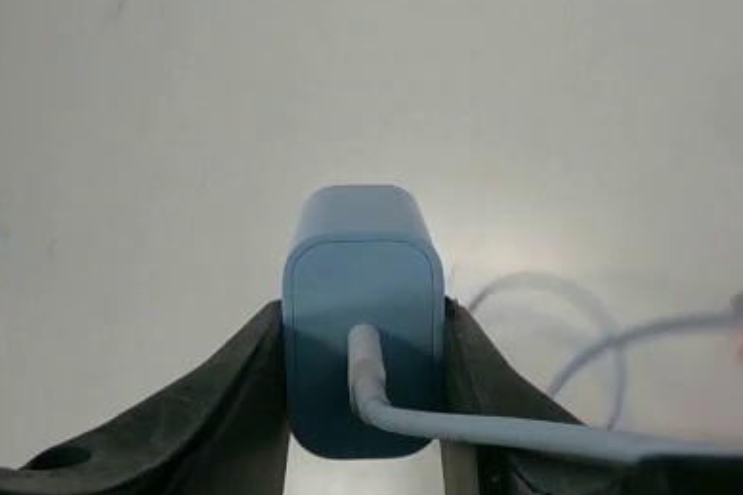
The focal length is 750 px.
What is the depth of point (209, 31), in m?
0.59
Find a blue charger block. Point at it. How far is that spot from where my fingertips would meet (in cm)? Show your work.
Where the fingertips would meet: at (366, 322), depth ≈ 14.9 cm
Blue charger block: at (363, 262), depth ≈ 12.5 cm
Ahead = object depth - fingertip depth = 12.5 - 14.9 = -2.4 cm
Right of the fingertips ≈ 0.0 cm
Down from the fingertips ≈ -1.3 cm
Total distance = √(ahead² + right² + down²) = √((-2.4)² + 0.0² + (-1.3)²) = 2.7 cm
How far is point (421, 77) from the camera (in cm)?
50.6
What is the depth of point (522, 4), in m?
0.48
